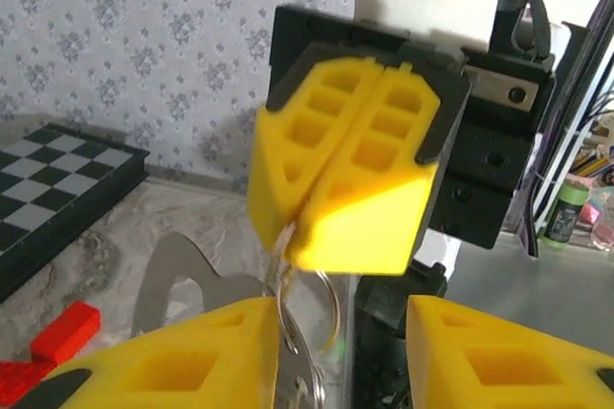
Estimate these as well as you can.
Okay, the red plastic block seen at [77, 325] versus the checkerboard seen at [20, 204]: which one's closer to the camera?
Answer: red plastic block
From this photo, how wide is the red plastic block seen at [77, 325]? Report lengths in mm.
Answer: 38
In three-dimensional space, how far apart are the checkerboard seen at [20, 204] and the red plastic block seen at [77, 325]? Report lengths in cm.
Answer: 20.5
